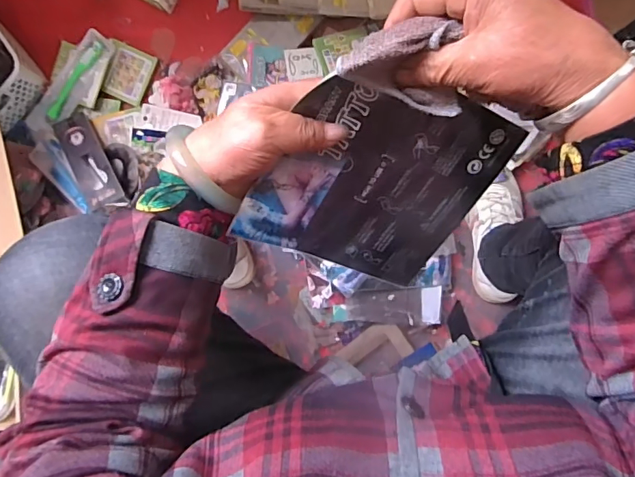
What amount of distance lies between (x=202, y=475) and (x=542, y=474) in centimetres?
18.6

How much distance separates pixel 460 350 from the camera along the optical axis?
435 mm

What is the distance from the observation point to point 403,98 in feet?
0.972

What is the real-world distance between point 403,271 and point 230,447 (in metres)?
0.198

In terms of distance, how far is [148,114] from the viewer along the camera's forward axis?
80.0 centimetres

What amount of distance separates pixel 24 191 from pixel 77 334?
0.622m

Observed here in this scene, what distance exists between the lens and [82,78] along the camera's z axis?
808 mm

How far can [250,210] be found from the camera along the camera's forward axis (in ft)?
1.096

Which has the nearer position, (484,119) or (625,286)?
(625,286)

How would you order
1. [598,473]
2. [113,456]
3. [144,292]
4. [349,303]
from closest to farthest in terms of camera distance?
[598,473] → [113,456] → [144,292] → [349,303]

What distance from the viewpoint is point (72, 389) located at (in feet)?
0.979

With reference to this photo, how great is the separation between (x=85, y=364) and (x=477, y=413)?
250 millimetres

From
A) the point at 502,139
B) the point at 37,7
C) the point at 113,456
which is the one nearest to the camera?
the point at 113,456

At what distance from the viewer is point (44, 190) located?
2.661 feet

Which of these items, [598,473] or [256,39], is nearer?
[598,473]

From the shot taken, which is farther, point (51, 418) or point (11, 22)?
point (11, 22)

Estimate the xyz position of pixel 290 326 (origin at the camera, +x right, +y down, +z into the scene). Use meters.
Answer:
(-0.047, 0.154, 0.821)

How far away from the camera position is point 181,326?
1.046 feet

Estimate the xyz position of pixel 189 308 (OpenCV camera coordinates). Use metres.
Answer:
(-0.088, 0.048, 0.321)

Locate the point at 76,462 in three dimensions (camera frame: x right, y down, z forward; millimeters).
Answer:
(-137, 128, 266)

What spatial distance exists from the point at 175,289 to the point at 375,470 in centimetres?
16.8

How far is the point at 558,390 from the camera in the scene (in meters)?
0.380

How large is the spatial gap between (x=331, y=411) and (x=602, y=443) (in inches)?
6.20
